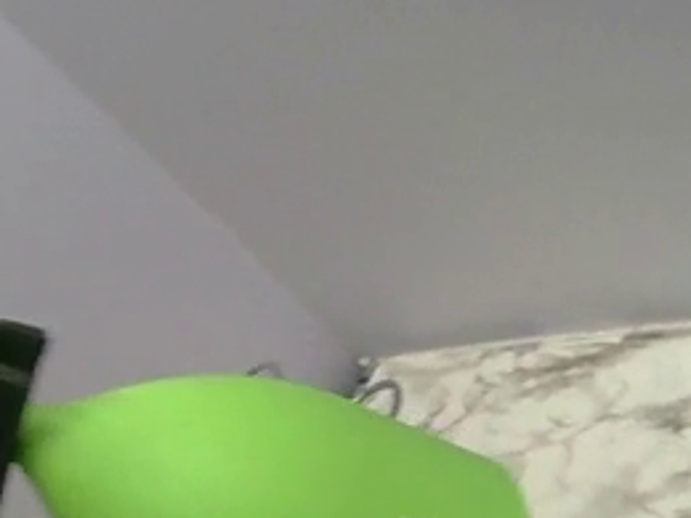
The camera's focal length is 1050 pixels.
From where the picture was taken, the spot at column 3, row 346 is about 8.8 in away.
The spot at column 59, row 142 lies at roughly 38.7 in from the camera.
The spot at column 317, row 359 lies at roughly 45.5 in from the camera.
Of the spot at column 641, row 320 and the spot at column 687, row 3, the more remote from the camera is the spot at column 641, row 320.
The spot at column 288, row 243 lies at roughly 42.2 in from the camera.
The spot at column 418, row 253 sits 39.0 in from the camera.
